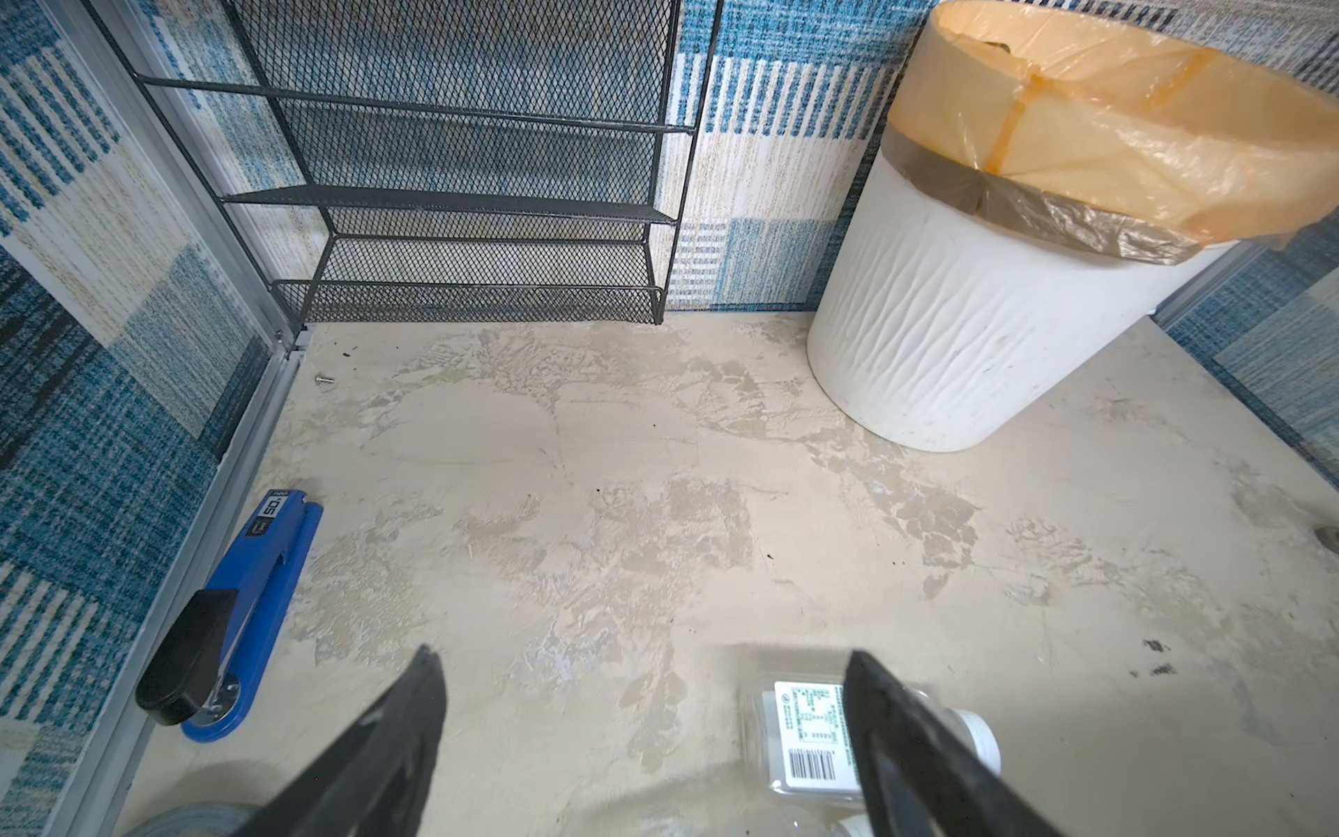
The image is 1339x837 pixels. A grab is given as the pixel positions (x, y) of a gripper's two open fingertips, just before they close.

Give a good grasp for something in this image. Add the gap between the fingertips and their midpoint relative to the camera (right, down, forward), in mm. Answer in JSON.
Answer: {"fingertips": [[199, 582], [292, 611]], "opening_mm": 70, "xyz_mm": [-273, 124, 322]}

